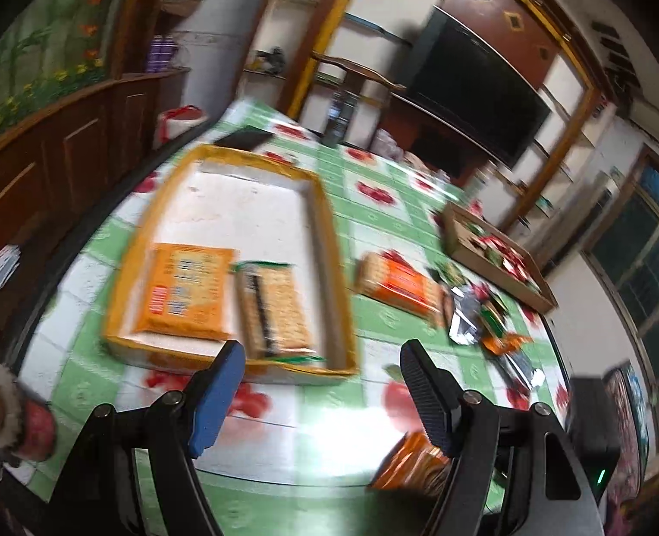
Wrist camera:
| nearest to cam (the spot at pixel (493, 179)|the yellow tray at (335, 250)) | the yellow tray at (335, 250) |
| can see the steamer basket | 0 |
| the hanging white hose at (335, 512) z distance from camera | not found |
